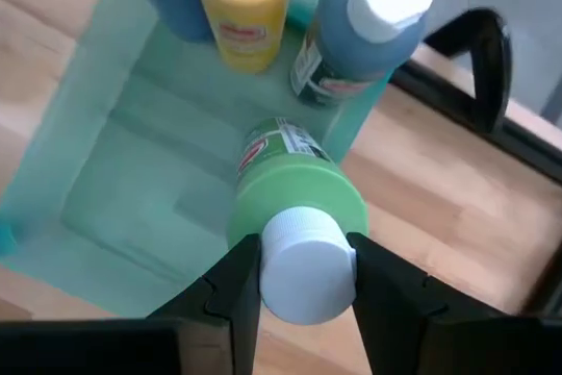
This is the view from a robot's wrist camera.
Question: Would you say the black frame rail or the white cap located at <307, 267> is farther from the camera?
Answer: The black frame rail.

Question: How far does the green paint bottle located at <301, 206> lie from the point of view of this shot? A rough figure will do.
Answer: 10 cm.

